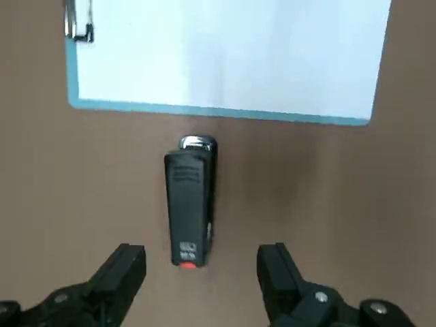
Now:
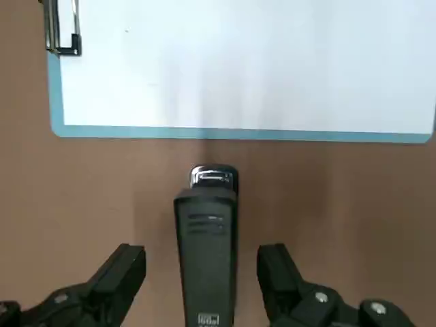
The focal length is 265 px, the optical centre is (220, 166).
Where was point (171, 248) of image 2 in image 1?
[163, 201]
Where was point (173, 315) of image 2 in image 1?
[164, 254]
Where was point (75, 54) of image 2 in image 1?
[89, 41]
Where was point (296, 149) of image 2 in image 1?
[265, 126]
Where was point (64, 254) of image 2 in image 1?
[78, 203]
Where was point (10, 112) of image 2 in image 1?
[35, 86]
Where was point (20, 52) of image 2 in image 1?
[43, 37]
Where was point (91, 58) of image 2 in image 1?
[103, 45]
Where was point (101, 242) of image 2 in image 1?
[108, 194]
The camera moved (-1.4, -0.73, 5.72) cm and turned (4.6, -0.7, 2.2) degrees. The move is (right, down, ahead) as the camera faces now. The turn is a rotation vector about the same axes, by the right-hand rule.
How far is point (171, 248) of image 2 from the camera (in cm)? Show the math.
In image 1: (163, 201)
Lens distortion: small
Without the rotation = (163, 201) rotated by (-4.6, 0.7, -2.2) degrees = (167, 225)
Shift in y = 225 − 248 = -23 px
Pixels from centre = 225 − 166 = 59 px
Depth = (focal length × move down − pixels from centre × move ahead) / shift = (265 × (-0.73) − 59 × 5.72) / (-23) = (-193.45 − 337.48) / (-23) = -530.93 / (-23) = 23.1 cm
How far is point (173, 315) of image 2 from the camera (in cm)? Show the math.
In image 1: (164, 254)
Lens distortion: small
Without the rotation = (164, 254) rotated by (-4.6, 0.7, -2.2) degrees = (170, 280)
Shift in y = 280 − 315 = -35 px
Pixels from centre = 280 − 166 = 114 px
Depth = (focal length × move down − pixels from centre × move ahead) / shift = (265 × (-0.73) − 114 × 5.72) / (-35) = (-193.45 − 652.08) / (-35) = -845.53 / (-35) = 24.2 cm
